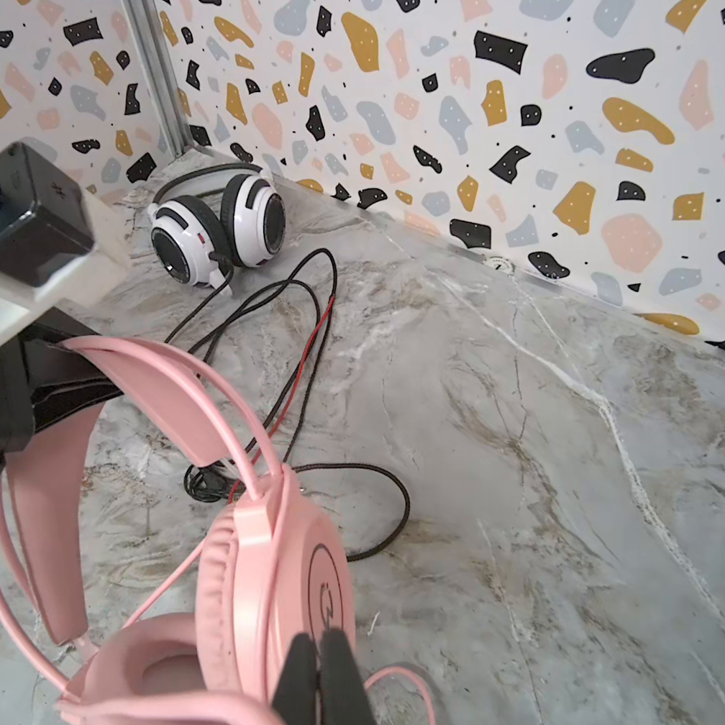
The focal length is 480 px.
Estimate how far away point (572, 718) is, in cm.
32.2
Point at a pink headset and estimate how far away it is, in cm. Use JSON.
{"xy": [279, 549], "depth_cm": 16.7}
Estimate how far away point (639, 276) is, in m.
0.521
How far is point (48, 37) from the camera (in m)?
0.639
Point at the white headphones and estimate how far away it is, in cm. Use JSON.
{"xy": [202, 244], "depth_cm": 53.2}
